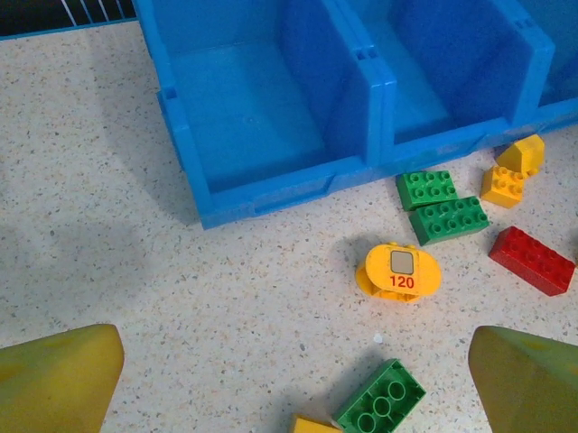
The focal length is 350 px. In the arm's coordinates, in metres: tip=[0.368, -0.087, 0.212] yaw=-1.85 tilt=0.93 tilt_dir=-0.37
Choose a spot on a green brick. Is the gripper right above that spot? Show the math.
Green brick: at (442, 221)
Where the gripper would land: (264, 371)
Gap right in the picture ≈ 0.158 m
Gap up in the picture ≈ 0.127 m
Picture right, in the arm's axes = (cos(yaw), sin(yaw)) = (cos(-1.85), sin(-1.85)) = (-0.276, -0.961)
Picture up, in the arm's axes = (-sin(yaw), cos(yaw)) = (0.961, -0.276)
Move = gap right · picture right + gap up · picture up = 0.158 · (-0.276, -0.961) + 0.127 · (0.961, -0.276) = (0.078, -0.187) m
New position = tip + move = (0.368, -0.087) + (0.078, -0.187) = (0.446, -0.274) m
Length of the move = √(0.078² + (-0.187)²) = 0.203 m
Lined up (within 0.02 m)? 0.203 ≥ 0.02, so no
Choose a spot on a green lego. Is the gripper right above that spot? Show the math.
Green lego: at (377, 408)
Where the gripper would land: (264, 371)
Gap right in the picture ≈ 0.084 m
Gap up in the picture ≈ -0.025 m
Picture right, in the arm's axes = (cos(yaw), sin(yaw)) = (cos(-1.85), sin(-1.85)) = (-0.276, -0.961)
Picture up, in the arm's axes = (-sin(yaw), cos(yaw)) = (0.961, -0.276)
Move = gap right · picture right + gap up · picture up = 0.084 · (-0.276, -0.961) + (-0.025) · (0.961, -0.276) = (-0.047, -0.074) m
New position = tip + move = (0.368, -0.087) + (-0.047, -0.074) = (0.321, -0.161) m
Length of the move = √((-0.047)² + (-0.074)²) = 0.088 m
Lined up (within 0.02 m)? 0.088 ≥ 0.02, so no
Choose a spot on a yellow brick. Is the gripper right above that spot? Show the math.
Yellow brick: at (502, 185)
Where the gripper would land: (264, 371)
Gap right in the picture ≈ 0.226 m
Gap up in the picture ≈ 0.168 m
Picture right, in the arm's axes = (cos(yaw), sin(yaw)) = (cos(-1.85), sin(-1.85)) = (-0.276, -0.961)
Picture up, in the arm's axes = (-sin(yaw), cos(yaw)) = (0.961, -0.276)
Move = gap right · picture right + gap up · picture up = 0.226 · (-0.276, -0.961) + 0.168 · (0.961, -0.276) = (0.099, -0.264) m
New position = tip + move = (0.368, -0.087) + (0.099, -0.264) = (0.467, -0.351) m
Length of the move = √(0.099² + (-0.264)²) = 0.282 m
Lined up (within 0.02 m)? 0.282 ≥ 0.02, so no
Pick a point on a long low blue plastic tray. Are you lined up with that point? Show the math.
Long low blue plastic tray: at (295, 101)
Where the gripper would land: (264, 371)
Gap right in the picture ≈ 0.023 m
Gap up in the picture ≈ 0.268 m
Picture right, in the arm's axes = (cos(yaw), sin(yaw)) = (cos(-1.85), sin(-1.85)) = (-0.276, -0.961)
Picture up, in the arm's axes = (-sin(yaw), cos(yaw)) = (0.961, -0.276)
Move = gap right · picture right + gap up · picture up = 0.023 · (-0.276, -0.961) + 0.268 · (0.961, -0.276) = (0.251, -0.096) m
New position = tip + move = (0.368, -0.087) + (0.251, -0.096) = (0.619, -0.183) m
Length of the move = √(0.251² + (-0.096)²) = 0.269 m
Lined up (within 0.02 m)? 0.269 ≥ 0.02, so no
